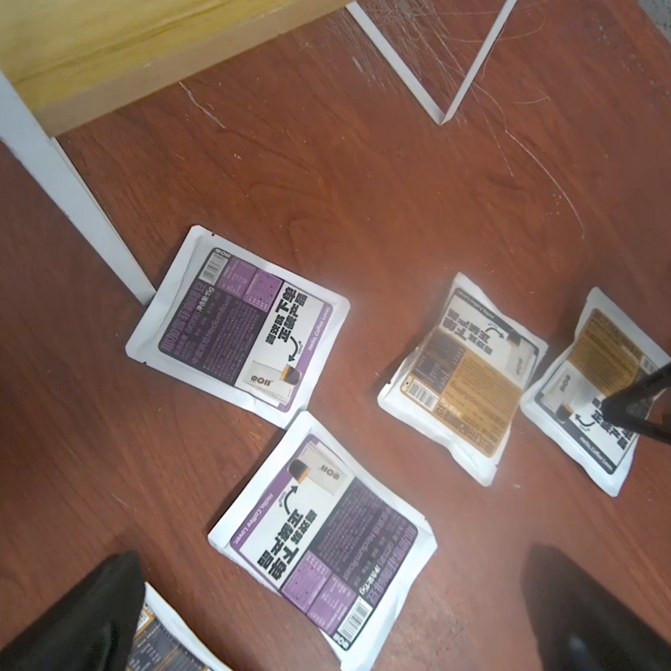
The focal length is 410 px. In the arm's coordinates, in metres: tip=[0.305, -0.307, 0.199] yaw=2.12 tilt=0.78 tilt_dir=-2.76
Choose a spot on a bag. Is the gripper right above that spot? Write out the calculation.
Bag: at (315, 528)
Where the gripper would land: (291, 501)
Gap right in the picture ≈ 0.016 m
Gap up in the picture ≈ -0.014 m
Picture right, in the arm's axes = (cos(yaw), sin(yaw)) = (cos(2.12), sin(2.12)) = (-0.522, 0.853)
Picture up, in the arm's axes = (-sin(yaw), cos(yaw)) = (-0.853, -0.522)
Move = gap right × picture right + gap up × picture up = 0.016 × (-0.522, 0.853) + (-0.014) × (-0.853, -0.522) = (0.004, 0.021) m
Target = tip + move = (0.305, -0.307) + (0.004, 0.021) = (0.309, -0.286) m
Length of the move = √(0.004² + 0.021²) = 0.021 m
Lined up (within 0.02 m)? 0.021 ≥ 0.02, so no
